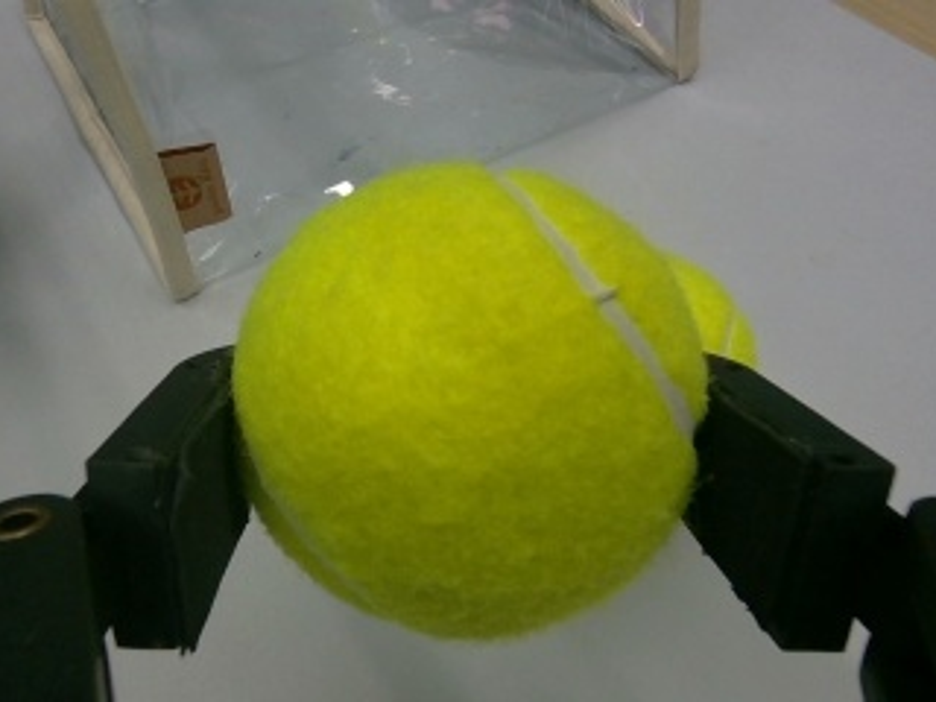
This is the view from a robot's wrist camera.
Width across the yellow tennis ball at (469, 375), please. 0.05 m
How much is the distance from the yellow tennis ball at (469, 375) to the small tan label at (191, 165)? 0.16 m
